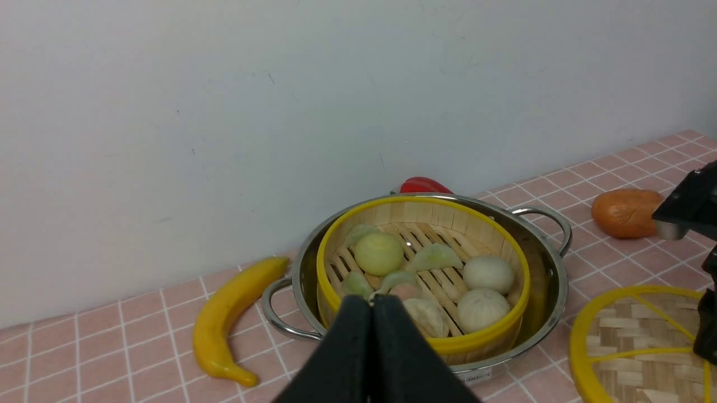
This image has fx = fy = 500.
For the point at (x=608, y=349) versus the point at (x=77, y=341), closer to the camera is the point at (x=608, y=349).
The distance of the point at (x=392, y=361) from the point at (x=158, y=125) is about 0.49 m.
The direct distance between the point at (x=99, y=249) and the point at (x=242, y=84) works out to 0.25 m.
The distance separating the point at (x=470, y=375) and the point at (x=608, y=349) is roughly 0.14 m.
In this photo, of the point at (x=470, y=375) and the point at (x=392, y=361), the more distant one is the point at (x=470, y=375).
Along the camera's viewing axis, the point at (x=242, y=84) is 0.53 m out.
The point at (x=158, y=125) appears at a camera distance of 0.52 m.
